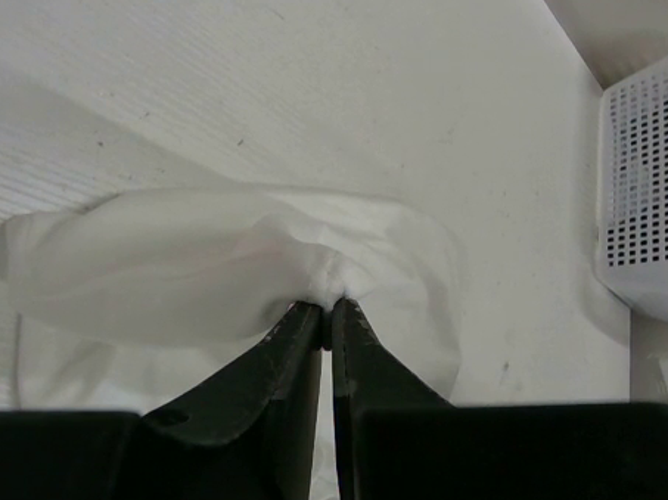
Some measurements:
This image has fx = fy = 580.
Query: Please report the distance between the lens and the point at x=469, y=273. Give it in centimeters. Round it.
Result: 48
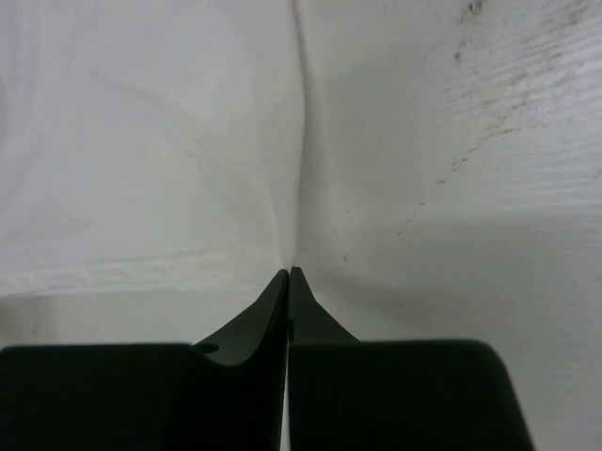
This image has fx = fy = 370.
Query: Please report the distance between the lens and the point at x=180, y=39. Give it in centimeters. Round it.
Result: 22
